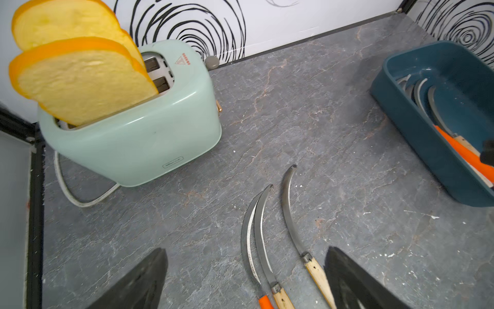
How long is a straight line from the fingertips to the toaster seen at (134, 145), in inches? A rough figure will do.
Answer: About 9 inches from the toaster seen at (134, 145).
